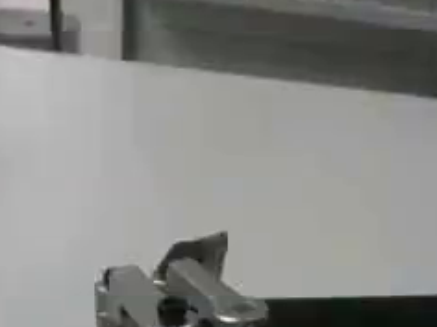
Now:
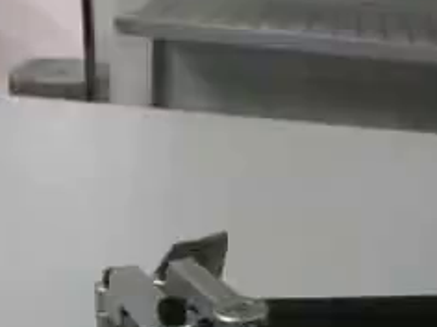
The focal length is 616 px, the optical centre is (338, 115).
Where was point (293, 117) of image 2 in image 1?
[264, 77]
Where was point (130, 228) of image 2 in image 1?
[75, 174]
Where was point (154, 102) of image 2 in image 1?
[124, 56]
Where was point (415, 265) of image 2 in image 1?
[355, 216]
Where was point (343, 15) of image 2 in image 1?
out of view
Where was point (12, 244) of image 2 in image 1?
out of view
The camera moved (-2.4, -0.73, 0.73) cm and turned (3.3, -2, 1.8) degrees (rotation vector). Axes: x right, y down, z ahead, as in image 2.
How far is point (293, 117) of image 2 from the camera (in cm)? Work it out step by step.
Same point in image 1: (264, 77)
Lens distortion: small
Without the rotation = (264, 77) rotated by (-3.3, 2, -1.8) degrees = (285, 115)
Parallax in x = 285 − 293 = -8 px, too small to triangulate
Depth by eye ≈ 174.0 cm
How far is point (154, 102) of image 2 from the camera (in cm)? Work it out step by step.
Same point in image 1: (124, 56)
Lens distortion: small
Without the rotation = (124, 56) rotated by (-3.3, 2, -1.8) degrees = (147, 98)
Parallax in x = 147 − 154 = -7 px, too small to triangulate
Depth by eye ≈ 171.3 cm
